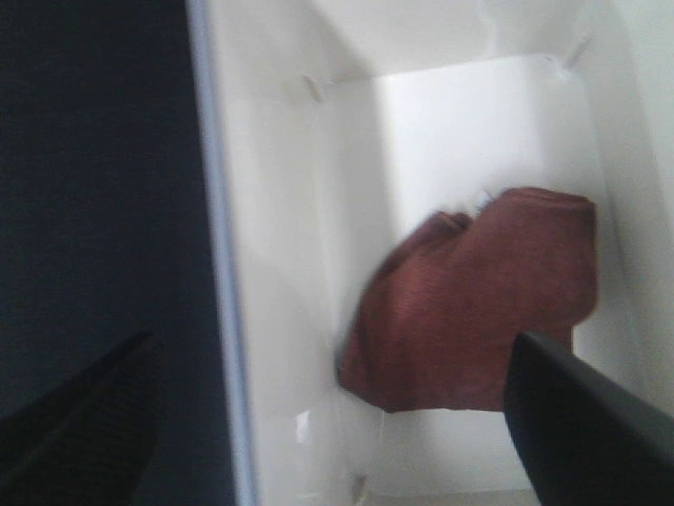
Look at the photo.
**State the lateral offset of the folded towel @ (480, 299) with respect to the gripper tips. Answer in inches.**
Right by 4in.

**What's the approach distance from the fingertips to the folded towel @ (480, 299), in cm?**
About 23cm.

